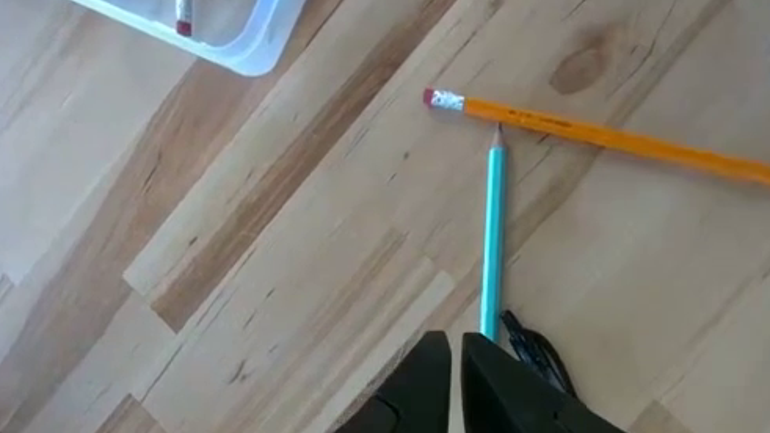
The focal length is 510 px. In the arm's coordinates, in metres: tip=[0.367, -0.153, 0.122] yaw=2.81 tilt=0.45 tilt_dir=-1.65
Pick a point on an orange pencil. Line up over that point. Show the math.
Orange pencil: at (646, 141)
Where the gripper would land: (471, 336)
Error right in the picture: about 0.076 m
Error up in the picture: about 0.082 m
Picture right, in the arm's axes = (cos(yaw), sin(yaw)) = (cos(2.81), sin(2.81)) = (-0.946, 0.326)
Picture up, in the arm's axes = (-sin(yaw), cos(yaw)) = (-0.326, -0.946)
Move = error right * picture right + error up * picture up = 0.076 * (-0.946, 0.326) + 0.082 * (-0.326, -0.946) = (-0.099, -0.053) m
Goal = tip + move = (0.367, -0.153) + (-0.099, -0.053) = (0.268, -0.206) m
Length of the move = sqrt((-0.099)^2 + (-0.053)^2) = 0.112 m
Lined up before the move (within 0.02 m)? 0.112 >= 0.02, so no
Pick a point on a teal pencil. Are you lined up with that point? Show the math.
Teal pencil: at (494, 220)
Where the gripper would land: (471, 336)
Error right in the picture: about 0.011 m
Error up in the picture: about 0.050 m
Picture right, in the arm's axes = (cos(yaw), sin(yaw)) = (cos(2.81), sin(2.81)) = (-0.946, 0.326)
Picture up, in the arm's axes = (-sin(yaw), cos(yaw)) = (-0.326, -0.946)
Move = error right * picture right + error up * picture up = 0.011 * (-0.946, 0.326) + 0.050 * (-0.326, -0.946) = (-0.027, -0.044) m
Goal = tip + move = (0.367, -0.153) + (-0.027, -0.044) = (0.340, -0.197) m
Length of the move = sqrt((-0.027)^2 + (-0.044)^2) = 0.052 m
Lined up (within 0.02 m)? 0.052 >= 0.02, so no
